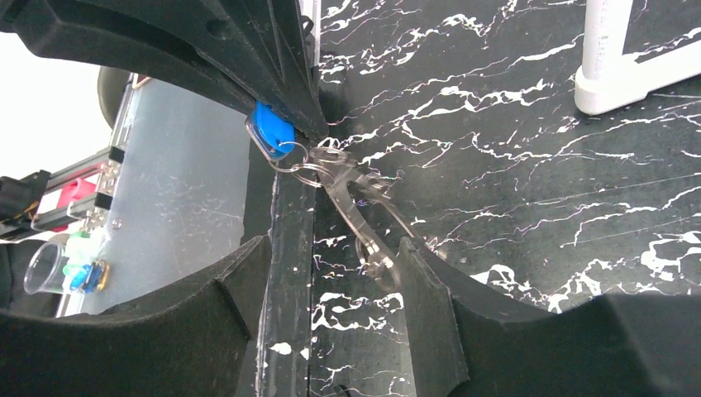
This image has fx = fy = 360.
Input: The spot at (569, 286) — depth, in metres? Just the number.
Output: 0.292
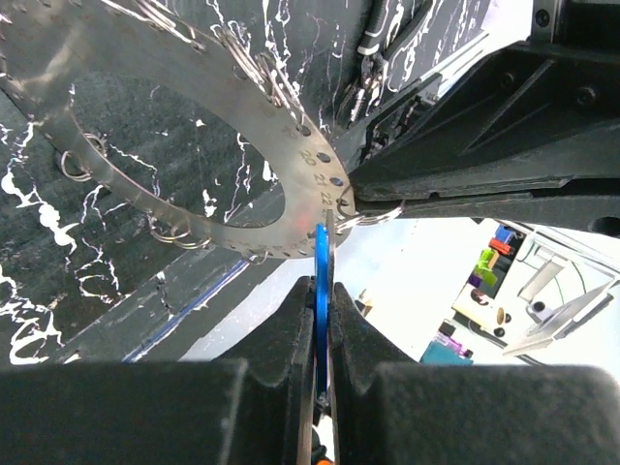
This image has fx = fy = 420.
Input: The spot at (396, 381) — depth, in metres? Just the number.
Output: 0.033
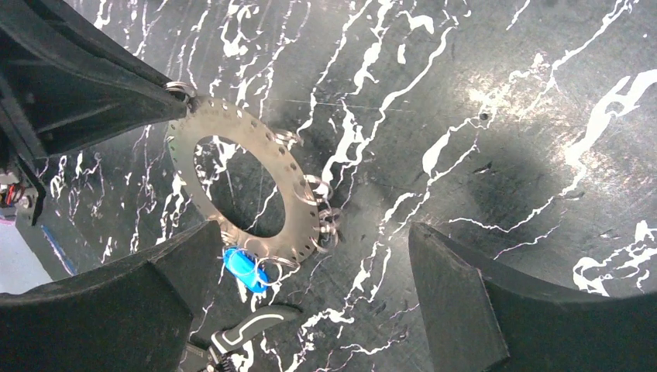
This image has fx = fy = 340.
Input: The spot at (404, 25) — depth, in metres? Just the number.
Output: 0.203
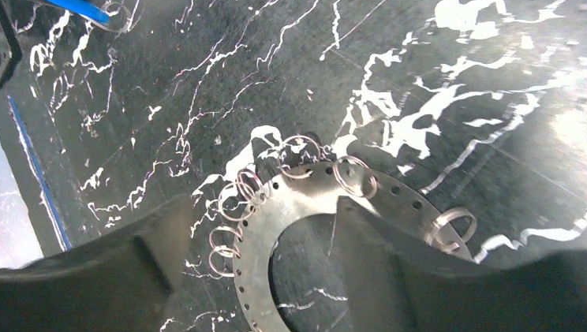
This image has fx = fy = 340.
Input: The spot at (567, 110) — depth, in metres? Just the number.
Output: 0.127
